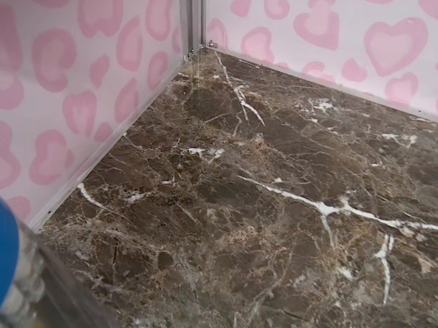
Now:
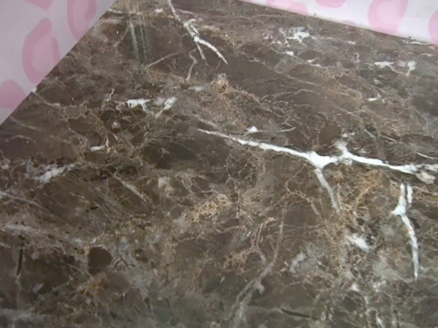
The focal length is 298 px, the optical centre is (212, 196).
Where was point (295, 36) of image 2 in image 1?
[320, 106]
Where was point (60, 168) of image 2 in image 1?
[141, 194]
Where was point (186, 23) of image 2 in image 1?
[236, 88]
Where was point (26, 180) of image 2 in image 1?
[119, 200]
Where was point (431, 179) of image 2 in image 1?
[410, 234]
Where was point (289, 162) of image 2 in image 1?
[302, 208]
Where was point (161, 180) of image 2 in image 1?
[209, 211]
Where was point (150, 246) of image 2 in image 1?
[198, 256]
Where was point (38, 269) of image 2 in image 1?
[126, 261]
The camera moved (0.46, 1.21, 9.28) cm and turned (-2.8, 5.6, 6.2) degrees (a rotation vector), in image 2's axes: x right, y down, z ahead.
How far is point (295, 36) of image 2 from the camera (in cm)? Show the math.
Match in image 1: (320, 106)
Lens distortion: small, but non-square pixels can throw off triangulation
Depth ≈ 32.2 cm
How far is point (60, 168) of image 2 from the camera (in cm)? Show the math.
Match in image 1: (141, 194)
Lens distortion: small
With the camera's turn undone = (141, 194) rotated by (2.8, -5.6, -6.2) degrees = (109, 189)
Shift in x = 109 − 60 = 49 px
Pixels from centre = 109 − 212 = -103 px
Depth = (focal length × move right − pixels from centre × move ahead) / shift = (298 × 0.46 − (-103) × 9.28) / 49 = (137.08 − (-955.84)) / 49 = 1092.92 / 49 = 22.3 cm
